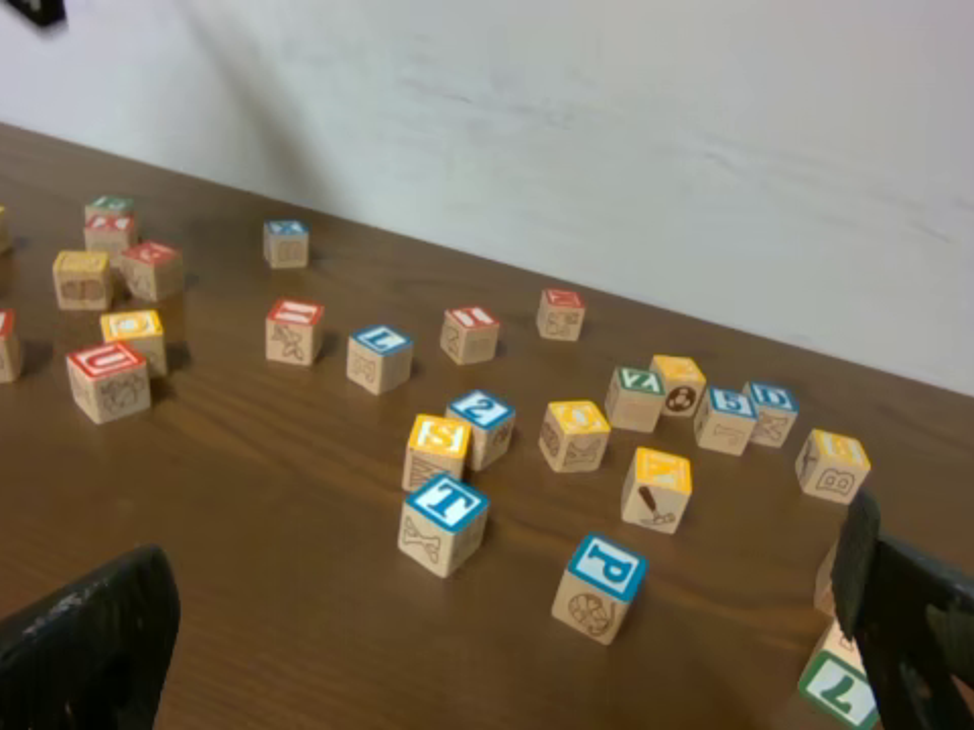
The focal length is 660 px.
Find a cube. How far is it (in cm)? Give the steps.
Pixel: (477, 408)
Endpoints: (470, 391), (498, 454)
Size in the image = √((498 − 470)² + (454 − 391)²) = 69 px
True size ≈ 4.0 cm
Distance = focal length × true size / size in the image = 660 × 4.0 / 69 = 38.3 cm
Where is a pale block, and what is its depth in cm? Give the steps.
Pixel: (835, 465)
Endpoints: (822, 498), (843, 436)
Size in the image = √((843 − 822)² + (498 − 436)²) = 65 px
True size ≈ 4.1 cm
Distance = focal length × true size / size in the image = 660 × 4.1 / 65 = 41.6 cm
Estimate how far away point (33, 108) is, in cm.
71.4
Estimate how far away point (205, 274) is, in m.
0.516
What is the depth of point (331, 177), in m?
0.653
